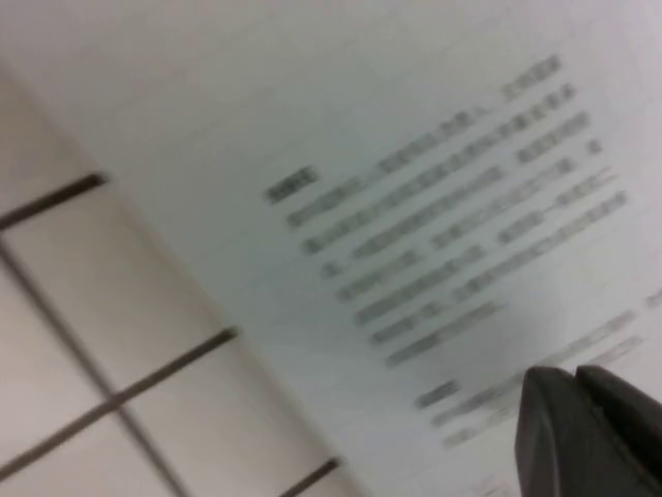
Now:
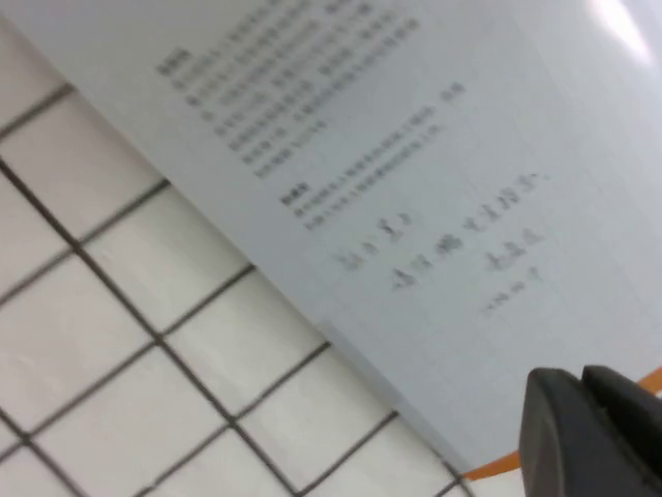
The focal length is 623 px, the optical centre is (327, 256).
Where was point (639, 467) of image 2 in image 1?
on the gripper
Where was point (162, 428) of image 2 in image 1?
out of view
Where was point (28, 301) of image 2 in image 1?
out of view
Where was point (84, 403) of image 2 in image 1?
out of view
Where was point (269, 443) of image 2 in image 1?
out of view
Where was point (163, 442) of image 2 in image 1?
out of view
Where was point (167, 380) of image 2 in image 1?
out of view
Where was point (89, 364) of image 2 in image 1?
out of view
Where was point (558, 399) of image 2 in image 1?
on the gripper
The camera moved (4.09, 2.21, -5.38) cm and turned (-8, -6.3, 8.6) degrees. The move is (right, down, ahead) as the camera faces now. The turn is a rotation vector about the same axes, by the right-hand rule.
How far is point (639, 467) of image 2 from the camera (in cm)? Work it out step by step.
In image 1: it moves with the camera, so can't triangulate
Depth ≈ 8.0 cm
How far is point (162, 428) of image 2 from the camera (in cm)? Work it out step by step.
In image 1: out of view, so can't triangulate
Depth ≈ 23.6 cm
